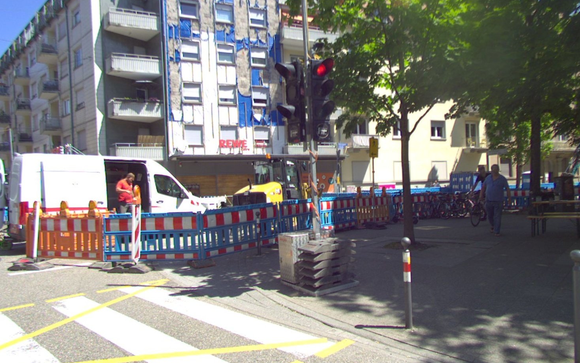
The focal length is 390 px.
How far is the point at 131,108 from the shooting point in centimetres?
2525

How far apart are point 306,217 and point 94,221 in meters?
4.82

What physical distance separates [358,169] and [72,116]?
21326 millimetres

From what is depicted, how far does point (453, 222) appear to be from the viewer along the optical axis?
14592 millimetres

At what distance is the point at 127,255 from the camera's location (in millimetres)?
9929

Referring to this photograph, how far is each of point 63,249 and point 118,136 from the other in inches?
715

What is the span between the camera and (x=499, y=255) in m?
7.29

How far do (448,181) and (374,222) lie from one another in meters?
23.6

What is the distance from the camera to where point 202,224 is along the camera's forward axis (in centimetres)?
785

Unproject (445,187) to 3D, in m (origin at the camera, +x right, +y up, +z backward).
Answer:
(12.91, -0.49, -32.53)

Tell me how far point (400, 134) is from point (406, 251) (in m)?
2.51

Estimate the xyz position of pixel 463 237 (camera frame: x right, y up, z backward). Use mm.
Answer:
(4350, -1372, -9796)

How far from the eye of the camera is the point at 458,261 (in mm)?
6991

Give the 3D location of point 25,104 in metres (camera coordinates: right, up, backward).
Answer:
(-23.35, 6.63, -35.52)

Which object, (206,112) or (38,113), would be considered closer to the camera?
(206,112)

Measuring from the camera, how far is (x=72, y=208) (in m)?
10.5

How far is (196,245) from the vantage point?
38.1 feet

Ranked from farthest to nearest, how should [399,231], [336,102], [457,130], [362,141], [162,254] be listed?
[457,130]
[362,141]
[399,231]
[162,254]
[336,102]

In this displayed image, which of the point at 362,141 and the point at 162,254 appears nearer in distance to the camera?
the point at 162,254

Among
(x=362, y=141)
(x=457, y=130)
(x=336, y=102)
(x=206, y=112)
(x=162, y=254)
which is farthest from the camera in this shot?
(x=457, y=130)

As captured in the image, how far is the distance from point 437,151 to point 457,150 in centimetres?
221

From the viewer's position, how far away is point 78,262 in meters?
8.84

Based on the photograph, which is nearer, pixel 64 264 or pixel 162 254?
pixel 64 264
